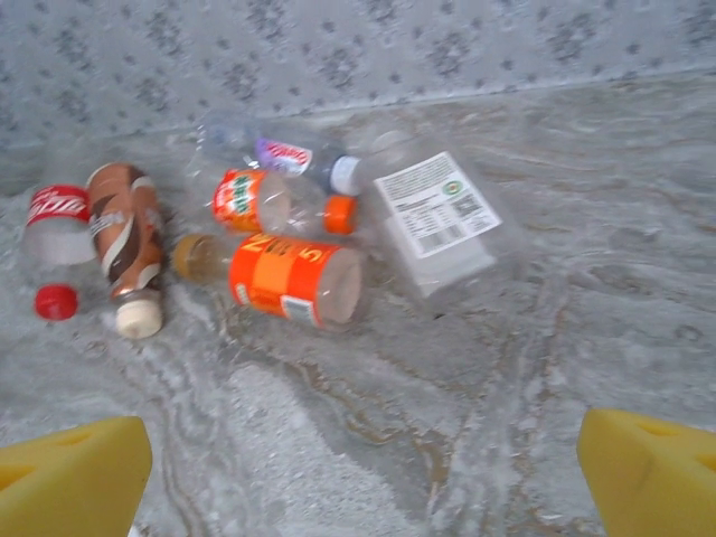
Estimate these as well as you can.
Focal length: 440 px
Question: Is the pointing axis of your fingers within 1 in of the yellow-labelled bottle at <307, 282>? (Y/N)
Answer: N

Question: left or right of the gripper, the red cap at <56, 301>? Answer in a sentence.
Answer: Relative to the gripper, the red cap at <56, 301> is on the left.

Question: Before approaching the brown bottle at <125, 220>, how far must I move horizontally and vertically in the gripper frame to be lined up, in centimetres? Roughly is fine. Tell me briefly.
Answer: Shift 20 cm left and 5 cm down.

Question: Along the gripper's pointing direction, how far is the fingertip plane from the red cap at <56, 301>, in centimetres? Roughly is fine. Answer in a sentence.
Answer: The approach depth from the fingertips to the red cap at <56, 301> is about 24 cm.

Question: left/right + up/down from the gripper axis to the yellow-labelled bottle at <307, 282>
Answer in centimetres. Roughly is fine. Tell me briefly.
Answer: Move 3 cm left and 6 cm down.

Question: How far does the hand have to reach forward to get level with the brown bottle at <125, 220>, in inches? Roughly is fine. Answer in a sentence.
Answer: In the pointing direction, the distance still to close between the jaws and the brown bottle at <125, 220> is 11 in.

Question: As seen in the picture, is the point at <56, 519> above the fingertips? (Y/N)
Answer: N.

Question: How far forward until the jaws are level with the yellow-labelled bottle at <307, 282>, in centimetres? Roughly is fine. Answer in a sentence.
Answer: In the gripper's forward direction, the gap from the tips to the yellow-labelled bottle at <307, 282> measures 18 cm.

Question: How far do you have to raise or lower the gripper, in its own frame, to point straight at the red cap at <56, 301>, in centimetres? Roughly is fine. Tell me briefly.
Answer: The gripper should go 10 cm down.

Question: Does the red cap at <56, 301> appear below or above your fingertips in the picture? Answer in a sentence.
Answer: The red cap at <56, 301> appears above the fingertips in the picture.

